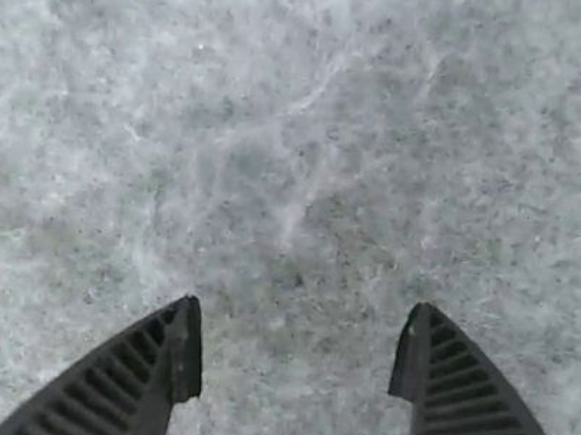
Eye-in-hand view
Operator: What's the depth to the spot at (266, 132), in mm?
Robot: 152mm, roughly.
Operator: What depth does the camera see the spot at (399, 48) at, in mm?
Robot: The camera is 155mm from the spot at (399, 48).
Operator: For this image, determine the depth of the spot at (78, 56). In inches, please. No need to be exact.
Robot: It's about 6in away.
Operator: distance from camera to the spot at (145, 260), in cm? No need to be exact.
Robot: 15cm, roughly.
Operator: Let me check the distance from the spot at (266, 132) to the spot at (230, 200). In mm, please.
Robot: Best guess: 18mm.
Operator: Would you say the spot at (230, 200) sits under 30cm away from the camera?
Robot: yes
